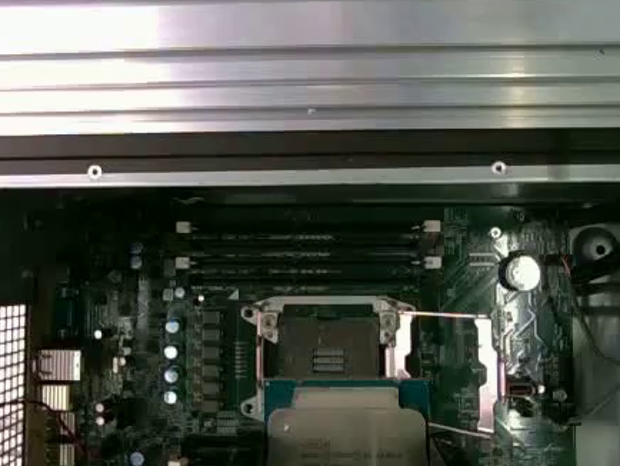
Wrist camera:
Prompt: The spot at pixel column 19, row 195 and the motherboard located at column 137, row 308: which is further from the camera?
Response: The motherboard located at column 137, row 308 is further.

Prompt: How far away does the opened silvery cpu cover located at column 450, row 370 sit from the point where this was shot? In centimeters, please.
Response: Depth: 33.2 cm.

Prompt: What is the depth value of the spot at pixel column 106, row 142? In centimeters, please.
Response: 19.4 cm or so.

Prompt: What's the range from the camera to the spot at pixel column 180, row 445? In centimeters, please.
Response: 32.9 cm, roughly.

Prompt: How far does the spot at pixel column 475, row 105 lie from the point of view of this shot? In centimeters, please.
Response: Roughly 36.1 cm.

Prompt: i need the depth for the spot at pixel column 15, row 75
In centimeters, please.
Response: 37.5 cm, roughly.

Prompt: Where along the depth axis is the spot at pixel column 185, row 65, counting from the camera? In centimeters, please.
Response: I'd estimate 37.1 cm.

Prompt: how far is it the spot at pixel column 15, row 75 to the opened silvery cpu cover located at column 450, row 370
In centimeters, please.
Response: ~34.0 cm

